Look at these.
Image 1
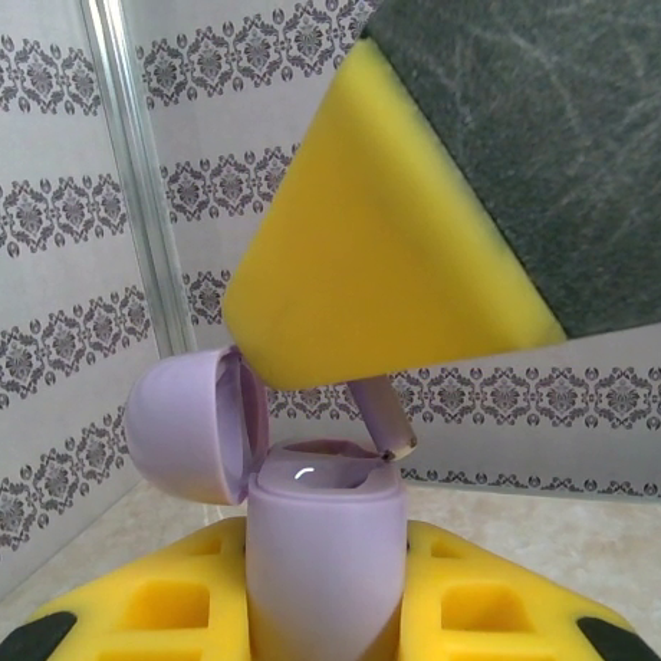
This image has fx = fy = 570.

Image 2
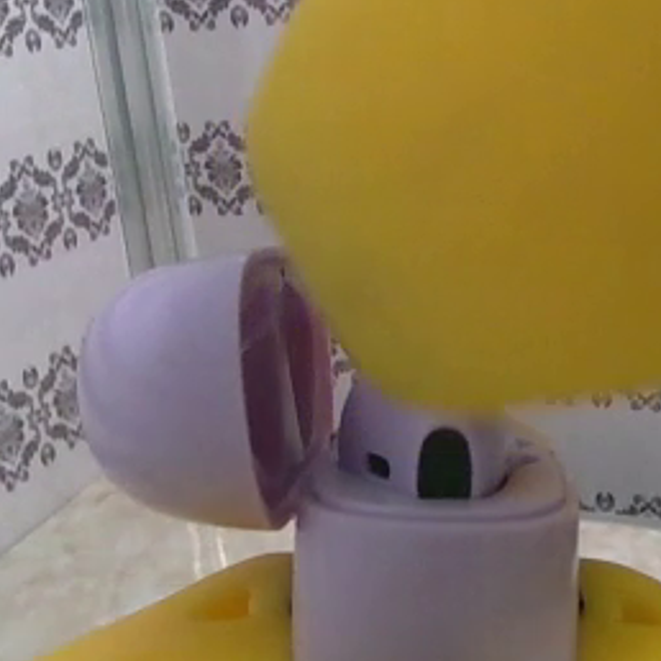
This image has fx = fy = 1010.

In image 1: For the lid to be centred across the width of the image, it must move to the right.
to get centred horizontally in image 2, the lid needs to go right.
